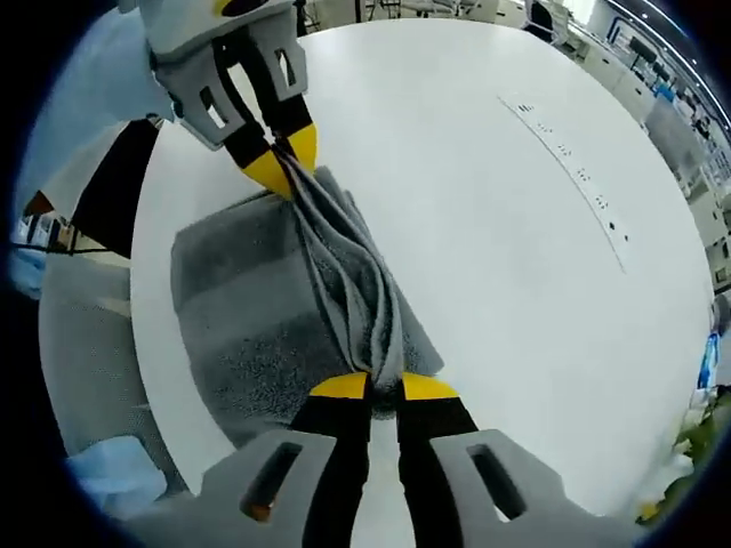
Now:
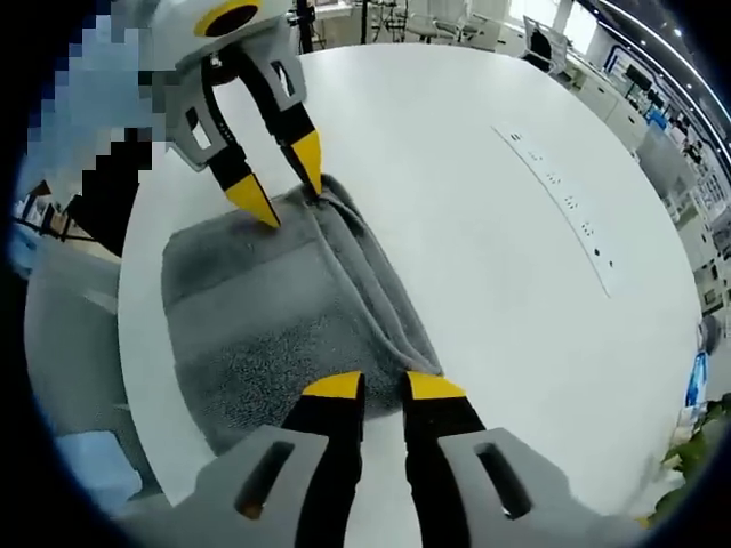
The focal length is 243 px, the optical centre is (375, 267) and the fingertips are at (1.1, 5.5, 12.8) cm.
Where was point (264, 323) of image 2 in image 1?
[272, 321]
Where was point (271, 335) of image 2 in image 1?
[279, 332]
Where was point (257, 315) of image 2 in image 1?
[265, 313]
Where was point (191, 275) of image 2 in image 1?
[199, 275]
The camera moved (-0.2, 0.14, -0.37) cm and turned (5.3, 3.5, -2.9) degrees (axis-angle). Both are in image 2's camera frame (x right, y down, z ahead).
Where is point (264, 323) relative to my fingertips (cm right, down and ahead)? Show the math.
Match in image 1: (272, 321)
Lens distortion: too large to triangulate
Depth by eye ~ 13.8 cm
Right of the camera ~ -7.0 cm
Down from the camera ~ 3.5 cm
Offset = (right, down, depth) - fingertips = (-7.0, 3.5, 13.8) - (1.1, 5.5, 12.8) = (-8.1, -2.0, 1.0) cm
Between the fingers? no
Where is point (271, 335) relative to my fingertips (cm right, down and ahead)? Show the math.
Match in image 1: (279, 332)
Lens distortion: too large to triangulate
Depth by eye ~ 13.5 cm
Right of the camera ~ -6.4 cm
Down from the camera ~ 4.2 cm
Offset = (right, down, depth) - fingertips = (-6.4, 4.2, 13.5) - (1.1, 5.5, 12.8) = (-7.5, -1.3, 0.7) cm
Between the fingers? no
